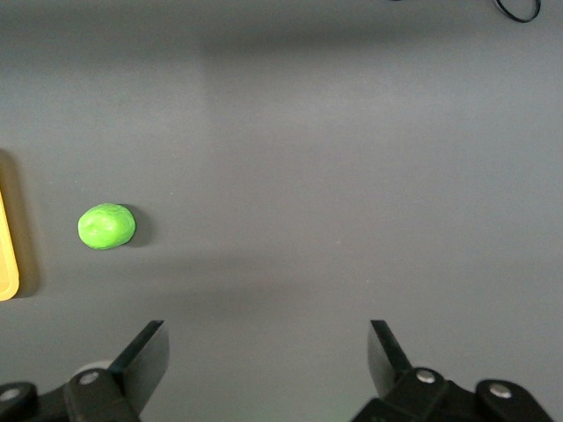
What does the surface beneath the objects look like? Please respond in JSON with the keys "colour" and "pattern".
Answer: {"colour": "grey", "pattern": "plain"}
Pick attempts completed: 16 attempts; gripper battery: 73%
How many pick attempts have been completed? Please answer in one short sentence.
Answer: A total of 16 attempts have been completed.
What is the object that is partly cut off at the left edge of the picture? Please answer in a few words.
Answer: A yellow object with rounded corners
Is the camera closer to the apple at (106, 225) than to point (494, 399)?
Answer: No.
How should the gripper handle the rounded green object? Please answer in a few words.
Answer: Grasp gently around its sides
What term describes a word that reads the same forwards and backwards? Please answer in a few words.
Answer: A palindrome
